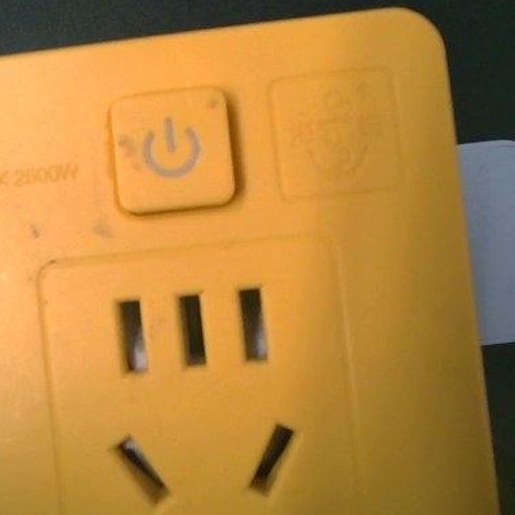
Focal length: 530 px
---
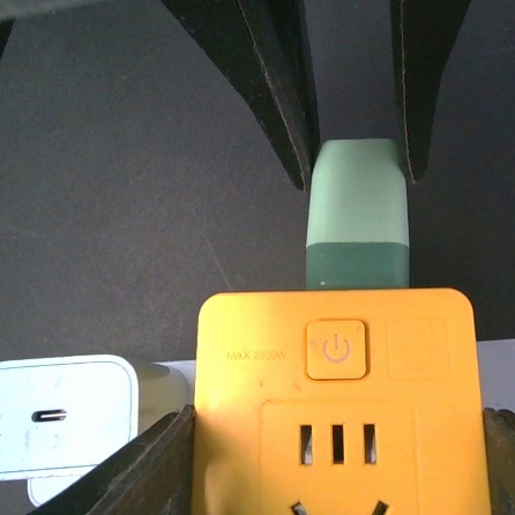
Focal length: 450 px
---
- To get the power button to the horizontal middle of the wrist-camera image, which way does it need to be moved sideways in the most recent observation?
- left
